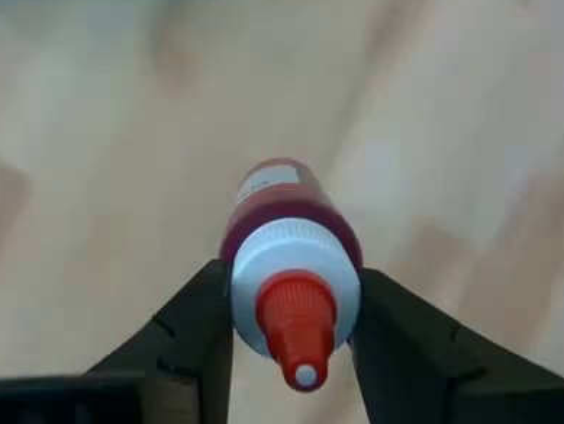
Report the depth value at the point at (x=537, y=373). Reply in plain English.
From the lens, the point at (x=537, y=373) is about 6.5 cm away.
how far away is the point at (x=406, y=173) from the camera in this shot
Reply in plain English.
The range from the camera to the point at (x=406, y=173) is 25.8 cm.
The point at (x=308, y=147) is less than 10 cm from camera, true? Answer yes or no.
no
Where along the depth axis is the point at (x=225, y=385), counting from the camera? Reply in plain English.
From the viewpoint of this photo, the point at (x=225, y=385) is 9.1 cm away.
